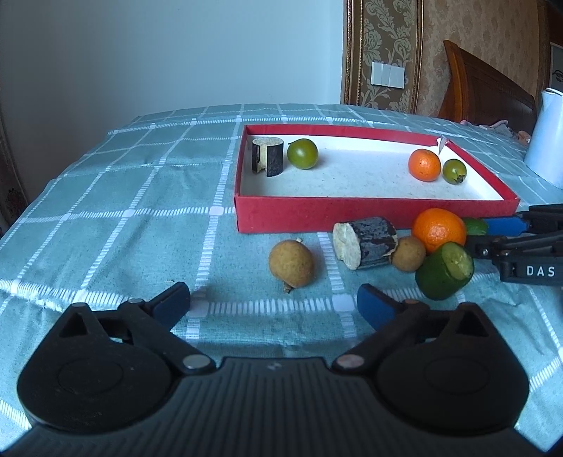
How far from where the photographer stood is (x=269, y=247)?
0.189 metres

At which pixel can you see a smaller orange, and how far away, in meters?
(424, 164), 0.264 meters

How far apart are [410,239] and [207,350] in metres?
0.143

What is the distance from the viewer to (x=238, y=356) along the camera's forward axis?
0.392 feet

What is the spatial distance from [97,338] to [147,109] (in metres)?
0.829

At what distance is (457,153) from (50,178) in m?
1.133

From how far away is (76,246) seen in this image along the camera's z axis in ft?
0.596

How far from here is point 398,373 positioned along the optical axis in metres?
0.051

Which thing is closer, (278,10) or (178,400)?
(178,400)

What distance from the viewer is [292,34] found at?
70.2 cm

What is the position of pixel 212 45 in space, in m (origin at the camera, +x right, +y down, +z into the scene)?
(-0.189, -0.543, 0.654)

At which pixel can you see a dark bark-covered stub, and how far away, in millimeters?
(366,243), 153 millimeters

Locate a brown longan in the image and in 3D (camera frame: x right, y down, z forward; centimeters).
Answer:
[291,263], at (1.0, 2.3, 14.8)

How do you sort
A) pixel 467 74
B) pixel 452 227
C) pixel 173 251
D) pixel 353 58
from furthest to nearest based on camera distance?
pixel 467 74, pixel 353 58, pixel 173 251, pixel 452 227

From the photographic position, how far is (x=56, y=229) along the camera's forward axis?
0.202 metres

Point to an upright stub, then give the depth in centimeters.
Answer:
(267, 156), 26.1 centimeters

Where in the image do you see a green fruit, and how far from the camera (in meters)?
(303, 154), 0.269 meters

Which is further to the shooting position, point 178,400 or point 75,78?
point 75,78

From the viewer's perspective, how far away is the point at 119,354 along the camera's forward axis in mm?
55

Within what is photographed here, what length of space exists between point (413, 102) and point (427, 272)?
1.044 m

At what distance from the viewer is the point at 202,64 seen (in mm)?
682

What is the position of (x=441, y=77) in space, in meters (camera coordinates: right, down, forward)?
(0.806, -0.702, 0.931)

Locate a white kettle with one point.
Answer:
(547,137)
